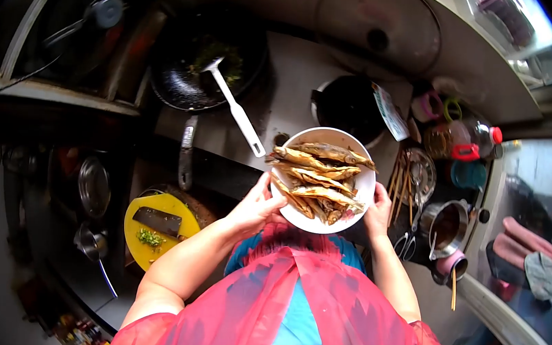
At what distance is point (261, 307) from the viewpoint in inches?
7.85

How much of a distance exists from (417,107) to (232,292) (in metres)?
0.68

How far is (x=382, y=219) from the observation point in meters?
0.39

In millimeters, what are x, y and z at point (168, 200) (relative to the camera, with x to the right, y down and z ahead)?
(-364, 90, 648)

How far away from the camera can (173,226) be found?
2.099ft

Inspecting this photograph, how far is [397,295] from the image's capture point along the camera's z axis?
1.037 ft

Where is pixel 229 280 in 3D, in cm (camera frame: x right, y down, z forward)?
(-6.3, 14.6, 25.7)

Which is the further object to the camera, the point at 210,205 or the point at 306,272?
the point at 210,205

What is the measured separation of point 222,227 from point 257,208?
6.8 centimetres

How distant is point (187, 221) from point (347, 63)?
0.69 meters

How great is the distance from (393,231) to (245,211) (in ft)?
1.60

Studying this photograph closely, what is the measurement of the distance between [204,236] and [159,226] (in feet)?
1.46

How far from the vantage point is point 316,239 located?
0.42 metres

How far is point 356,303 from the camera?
20.1 cm

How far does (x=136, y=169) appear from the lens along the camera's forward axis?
691 millimetres

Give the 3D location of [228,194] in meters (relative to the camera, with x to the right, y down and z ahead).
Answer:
(-0.161, 0.074, 0.700)

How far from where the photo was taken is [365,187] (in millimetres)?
347

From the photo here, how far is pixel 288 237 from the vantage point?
1.411ft

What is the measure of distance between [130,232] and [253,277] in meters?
0.69
